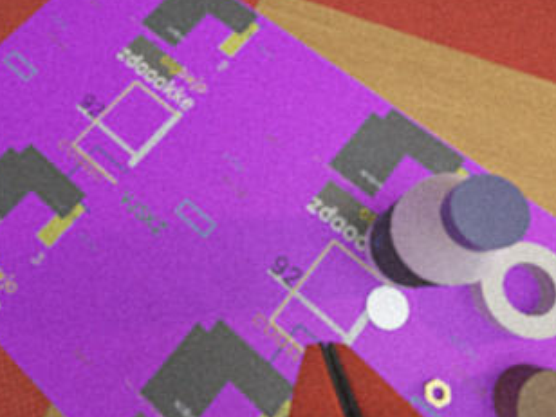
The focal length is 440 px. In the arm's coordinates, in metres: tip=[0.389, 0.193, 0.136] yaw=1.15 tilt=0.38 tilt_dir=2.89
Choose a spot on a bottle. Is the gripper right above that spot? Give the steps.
Bottle: at (448, 231)
Where the gripper would land: (300, 320)
Offset right in the picture ≈ 0.058 m
Offset up in the picture ≈ 0.037 m
Picture right, in the arm's axes = (cos(yaw), sin(yaw)) = (cos(1.15), sin(1.15)) = (0.408, 0.913)
Picture up, in the arm's axes = (-sin(yaw), cos(yaw)) = (-0.913, 0.408)
Move = offset right * picture right + offset up * picture up = 0.058 * (0.408, 0.913) + 0.037 * (-0.913, 0.408) = (-0.010, 0.068) m
Goal = tip + move = (0.389, 0.193) + (-0.010, 0.068) = (0.379, 0.261) m
Length of the move = sqrt((-0.010)^2 + 0.068^2) = 0.069 m
Lined up (within 0.02 m)? 0.069 >= 0.02, so no
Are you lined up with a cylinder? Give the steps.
Cylinder: at (551, 414)
Where the gripper would land: (300, 320)
Offset right in the picture ≈ 0.129 m
Offset up in the picture ≈ -0.051 m
Picture right, in the arm's axes = (cos(yaw), sin(yaw)) = (cos(1.15), sin(1.15)) = (0.408, 0.913)
Picture up, in the arm's axes = (-sin(yaw), cos(yaw)) = (-0.913, 0.408)
Move = offset right * picture right + offset up * picture up = 0.129 * (0.408, 0.913) + (-0.051) * (-0.913, 0.408) = (0.099, 0.097) m
Goal = tip + move = (0.389, 0.193) + (0.099, 0.097) = (0.488, 0.290) m
Length of the move = sqrt(0.099^2 + 0.097^2) = 0.139 m
Lined up (within 0.02 m)? 0.139 >= 0.02, so no
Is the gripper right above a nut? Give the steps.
Nut: at (443, 392)
Where the gripper would land: (300, 320)
Offset right in the picture ≈ 0.082 m
Offset up in the picture ≈ -0.043 m
Picture right, in the arm's axes = (cos(yaw), sin(yaw)) = (cos(1.15), sin(1.15)) = (0.408, 0.913)
Picture up, in the arm's axes = (-sin(yaw), cos(yaw)) = (-0.913, 0.408)
Move = offset right * picture right + offset up * picture up = 0.082 * (0.408, 0.913) + (-0.043) * (-0.913, 0.408) = (0.073, 0.057) m
Goal = tip + move = (0.389, 0.193) + (0.073, 0.057) = (0.462, 0.250) m
Length of the move = sqrt(0.073^2 + 0.057^2) = 0.093 m
Lined up (within 0.02 m)? 0.093 >= 0.02, so no
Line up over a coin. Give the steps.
Coin: at (387, 307)
Where the gripper would land: (300, 320)
Offset right in the picture ≈ 0.054 m
Offset up in the picture ≈ 0.006 m
Picture right, in the arm's axes = (cos(yaw), sin(yaw)) = (cos(1.15), sin(1.15)) = (0.408, 0.913)
Picture up, in the arm's axes = (-sin(yaw), cos(yaw)) = (-0.913, 0.408)
Move = offset right * picture right + offset up * picture up = 0.054 * (0.408, 0.913) + 0.006 * (-0.913, 0.408) = (0.017, 0.052) m
Goal = tip + move = (0.389, 0.193) + (0.017, 0.052) = (0.406, 0.245) m
Length of the move = sqrt(0.017^2 + 0.052^2) = 0.055 m
Already lined up (within 0.02 m)? 0.055 >= 0.02, so no
